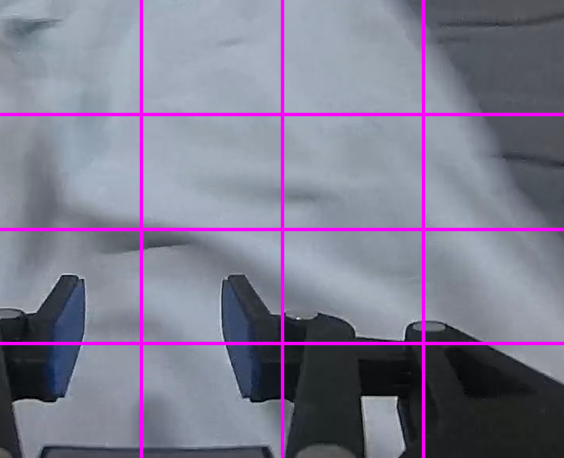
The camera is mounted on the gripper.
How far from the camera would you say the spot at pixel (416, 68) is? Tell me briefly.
About 302 millimeters from the camera.
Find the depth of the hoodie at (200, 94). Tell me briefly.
I'd estimate 305 millimeters.
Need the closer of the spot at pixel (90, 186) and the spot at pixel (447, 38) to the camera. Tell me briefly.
Looks like the spot at pixel (90, 186).
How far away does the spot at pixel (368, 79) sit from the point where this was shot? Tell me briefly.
Maybe 302 millimeters.
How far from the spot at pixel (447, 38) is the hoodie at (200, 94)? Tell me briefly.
Straight line: 157 millimeters.
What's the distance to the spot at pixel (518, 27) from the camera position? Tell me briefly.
I'd say 338 millimeters.
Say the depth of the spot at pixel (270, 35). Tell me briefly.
About 344 millimeters.
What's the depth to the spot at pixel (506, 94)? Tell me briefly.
Close to 301 millimeters.
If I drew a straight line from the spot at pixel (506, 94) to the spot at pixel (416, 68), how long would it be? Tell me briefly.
Approximately 54 millimeters.
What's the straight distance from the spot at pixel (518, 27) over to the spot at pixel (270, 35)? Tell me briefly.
161 millimeters
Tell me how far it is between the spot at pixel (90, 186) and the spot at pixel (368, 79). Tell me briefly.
Roughly 154 millimeters.
